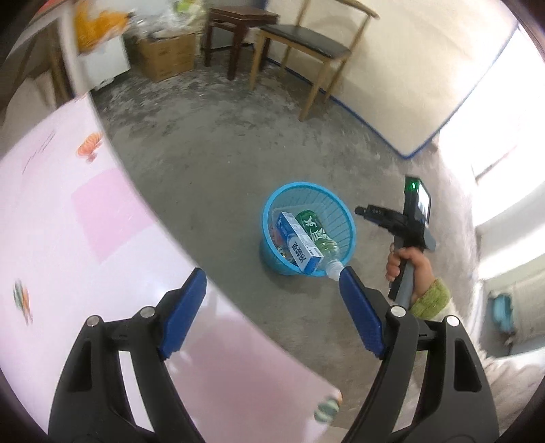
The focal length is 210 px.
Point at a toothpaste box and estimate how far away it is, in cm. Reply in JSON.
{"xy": [307, 256], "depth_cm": 43.9}
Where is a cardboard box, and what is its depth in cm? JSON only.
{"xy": [167, 57], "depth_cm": 82.5}
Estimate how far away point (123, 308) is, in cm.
12.8
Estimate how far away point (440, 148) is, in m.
1.49
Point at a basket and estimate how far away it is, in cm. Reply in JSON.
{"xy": [296, 197], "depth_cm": 59.0}
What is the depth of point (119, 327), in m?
0.06
